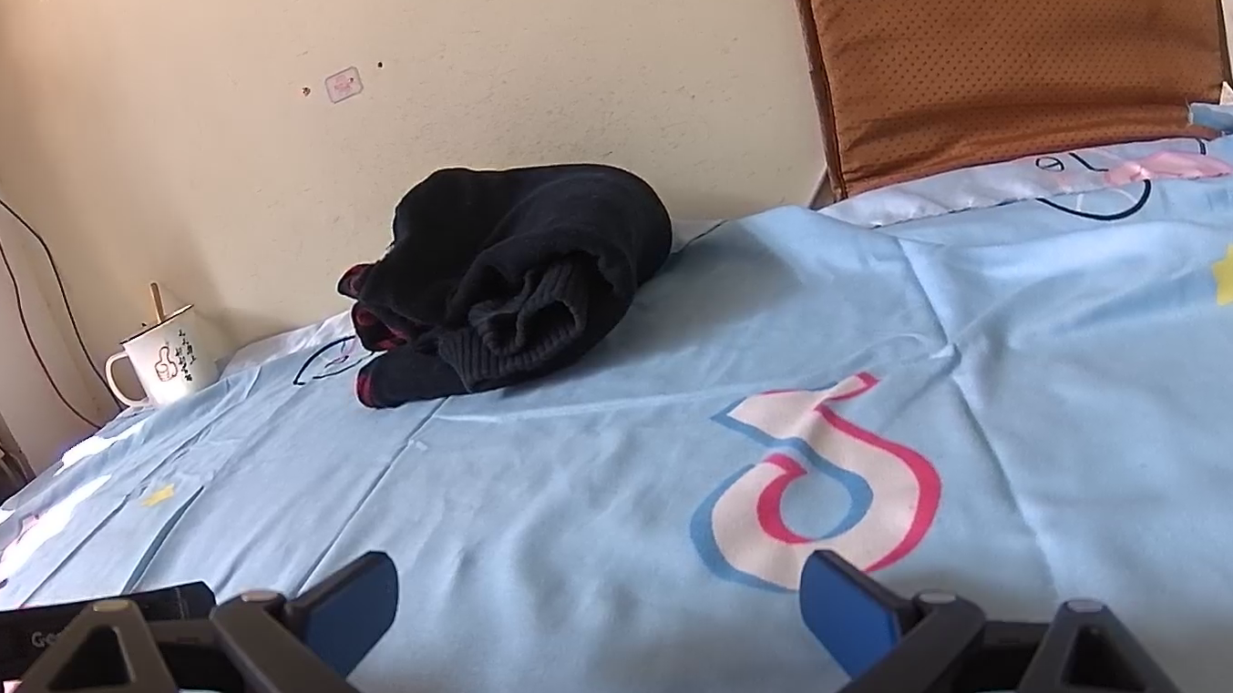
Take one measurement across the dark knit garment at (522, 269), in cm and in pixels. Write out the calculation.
True size ≈ 17.3 cm
Endpoints: (354, 298), (670, 244)
Apparent size = sqrt((670 - 354)^2 + (298 - 244)^2) = 321 px
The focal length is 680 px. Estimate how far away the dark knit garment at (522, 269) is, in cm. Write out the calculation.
Distance = focal length * true size / apparent size = 680 * 17.3 / 321 = 36.6 cm
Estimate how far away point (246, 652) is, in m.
0.071
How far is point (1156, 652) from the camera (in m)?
0.098
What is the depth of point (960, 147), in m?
0.408
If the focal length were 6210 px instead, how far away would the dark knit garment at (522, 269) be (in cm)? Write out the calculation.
Distance = focal length * true size / apparent size = 6210 * 17.3 / 321 = 334.7 cm
